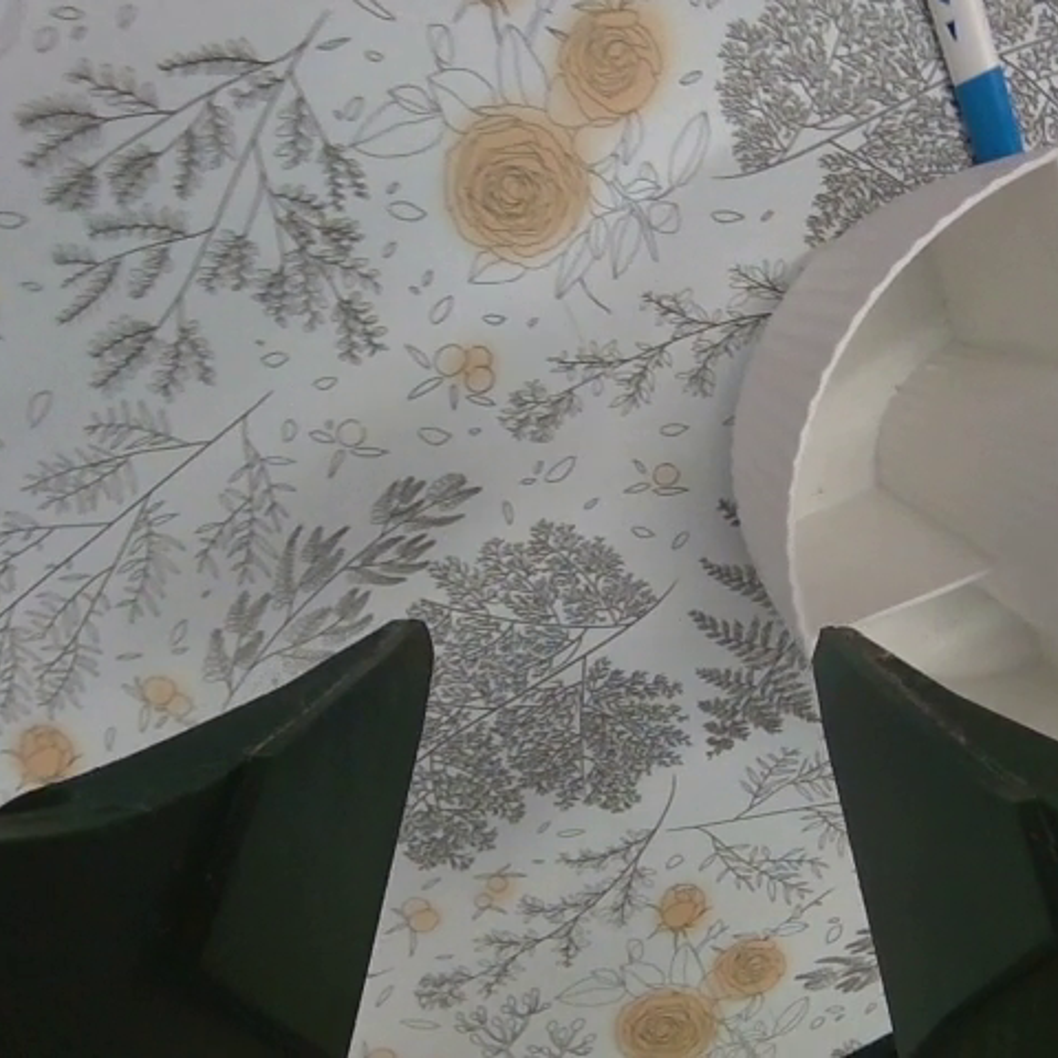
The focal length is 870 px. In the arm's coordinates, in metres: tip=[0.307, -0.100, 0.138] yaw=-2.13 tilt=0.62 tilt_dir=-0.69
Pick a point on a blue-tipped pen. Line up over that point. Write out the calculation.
Blue-tipped pen: at (975, 80)
Going straight down, the gripper lands at: (589, 494)
Error right in the image: about 0.104 m
Error up in the image: about 0.116 m
Image right, in the arm's axes = (cos(yaw), sin(yaw)) = (cos(-2.13), sin(-2.13)) = (-0.531, -0.848)
Image up, in the arm's axes = (-sin(yaw), cos(yaw)) = (0.848, -0.531)
Move = error right * image right + error up * image up = 0.104 * (-0.531, -0.848) + 0.116 * (0.848, -0.531) = (0.043, -0.150) m
Target = tip + move = (0.307, -0.100) + (0.043, -0.150) = (0.350, -0.250) m
Length of the move = sqrt(0.043^2 + (-0.150)^2) = 0.156 m
Lined up before moving (within 0.02 m)? 0.156 >= 0.02, so no
